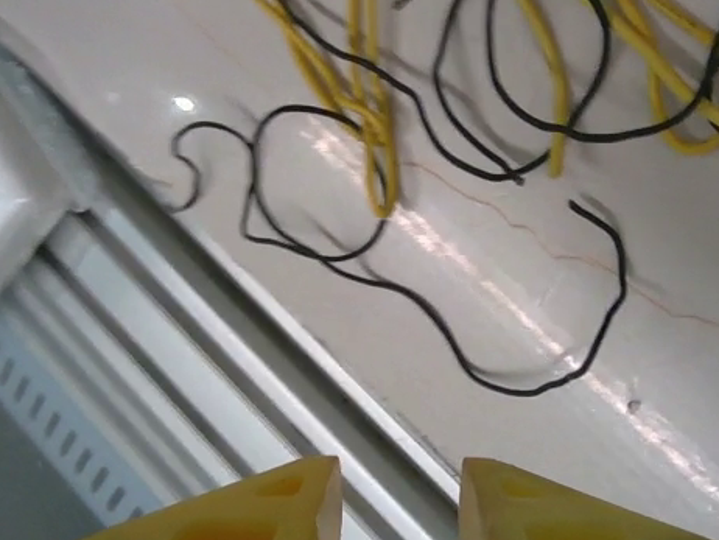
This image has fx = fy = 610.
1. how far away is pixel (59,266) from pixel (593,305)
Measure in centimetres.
20.4cm
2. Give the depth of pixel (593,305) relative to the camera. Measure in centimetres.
15.2cm
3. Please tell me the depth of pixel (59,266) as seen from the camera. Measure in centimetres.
24.9cm
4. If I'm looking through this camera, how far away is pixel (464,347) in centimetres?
17.2cm
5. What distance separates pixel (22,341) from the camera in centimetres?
26.8cm
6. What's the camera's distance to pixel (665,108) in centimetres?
13.3cm
